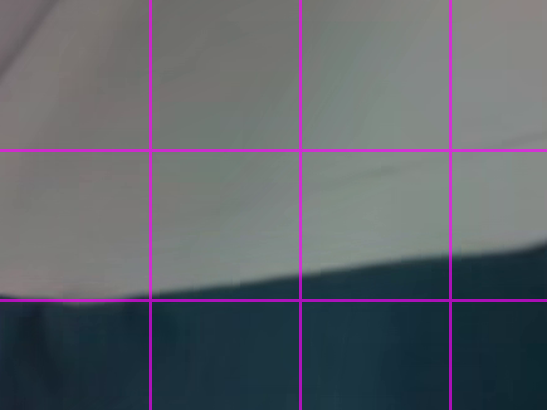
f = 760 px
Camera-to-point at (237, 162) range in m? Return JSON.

{"estimate_m": 0.579}

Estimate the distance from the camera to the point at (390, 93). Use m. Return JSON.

{"estimate_m": 0.518}

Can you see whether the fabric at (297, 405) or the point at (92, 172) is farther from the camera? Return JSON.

{"estimate": "point at (92, 172)"}

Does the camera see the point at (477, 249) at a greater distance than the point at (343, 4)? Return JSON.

{"estimate": false}

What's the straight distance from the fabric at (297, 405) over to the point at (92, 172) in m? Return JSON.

{"estimate_m": 0.415}

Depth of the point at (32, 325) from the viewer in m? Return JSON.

{"estimate_m": 0.593}

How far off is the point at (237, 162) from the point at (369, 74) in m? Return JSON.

{"estimate_m": 0.118}

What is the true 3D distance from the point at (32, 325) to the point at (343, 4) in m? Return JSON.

{"estimate_m": 0.359}

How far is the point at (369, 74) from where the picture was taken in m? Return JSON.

{"estimate_m": 0.550}

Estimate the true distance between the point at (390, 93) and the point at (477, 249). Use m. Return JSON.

{"estimate_m": 0.173}

